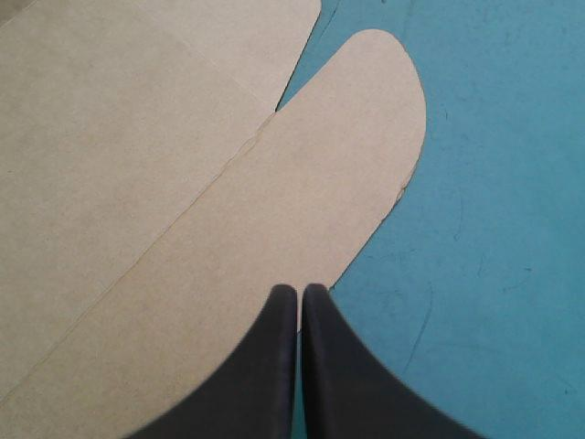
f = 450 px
(1) With point (37, 293) as zero, what's the depth of point (96, 102)? Use a full sentence.
Solution: Measured from the camera, point (96, 102) sits behind point (37, 293) by 4.4 cm.
(2) Which has the lower depth value, point (541, 52) or point (472, 255)? Use a full sentence.
Solution: Looking at point (541, 52) and point (472, 255), the camera sits closer to point (472, 255).
(3) In terms of distance to the camera, which is greater: point (292, 312) or point (471, 268)? Use a full sentence.
Solution: In terms of distance to the camera, between point (292, 312) and point (471, 268) the larger belongs to point (471, 268).
